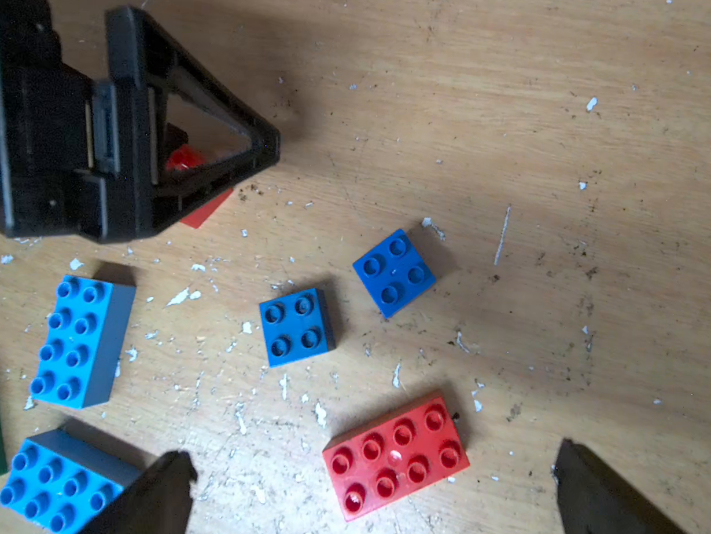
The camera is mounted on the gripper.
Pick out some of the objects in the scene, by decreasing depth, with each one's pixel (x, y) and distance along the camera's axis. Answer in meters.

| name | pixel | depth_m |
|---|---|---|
| blue toy brick | [88, 323] | 0.207 |
| blue toy brick | [296, 326] | 0.197 |
| blue toy brick | [394, 273] | 0.194 |
| red toy brick | [416, 446] | 0.180 |

